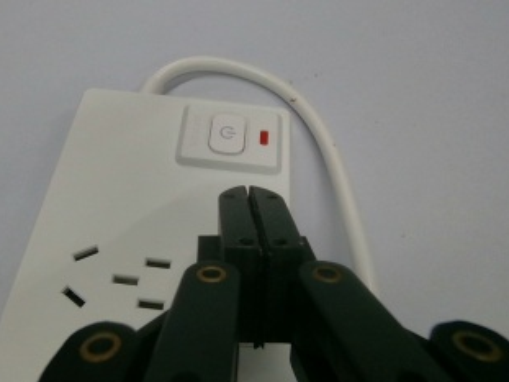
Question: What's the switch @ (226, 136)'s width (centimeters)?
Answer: 1.3

